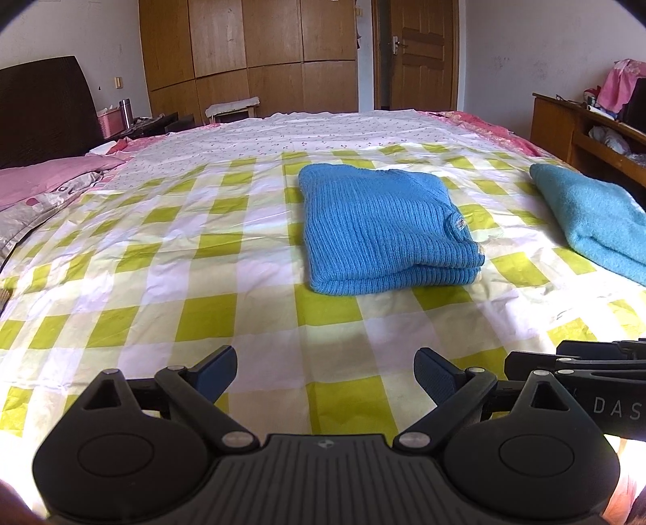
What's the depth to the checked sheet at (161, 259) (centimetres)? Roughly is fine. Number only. 32
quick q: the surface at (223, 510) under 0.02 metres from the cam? Nope
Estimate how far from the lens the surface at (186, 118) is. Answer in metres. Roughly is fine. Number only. 1.56
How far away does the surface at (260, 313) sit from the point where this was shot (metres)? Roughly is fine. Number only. 0.26
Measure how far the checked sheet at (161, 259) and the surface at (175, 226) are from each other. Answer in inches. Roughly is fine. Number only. 3
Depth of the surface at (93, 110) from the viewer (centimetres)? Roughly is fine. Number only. 102
